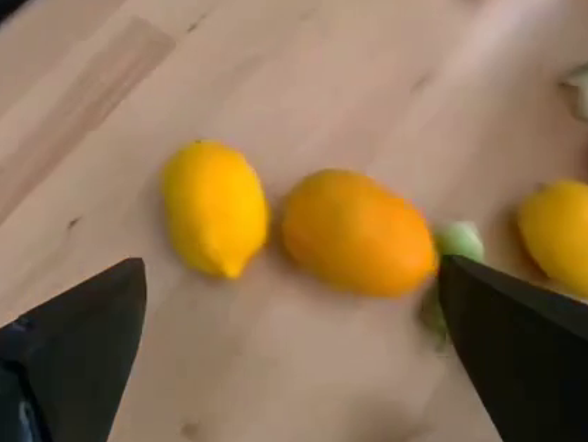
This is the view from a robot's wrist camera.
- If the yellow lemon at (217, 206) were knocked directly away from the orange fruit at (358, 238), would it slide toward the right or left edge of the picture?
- left
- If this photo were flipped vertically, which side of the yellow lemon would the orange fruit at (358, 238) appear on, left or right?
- right
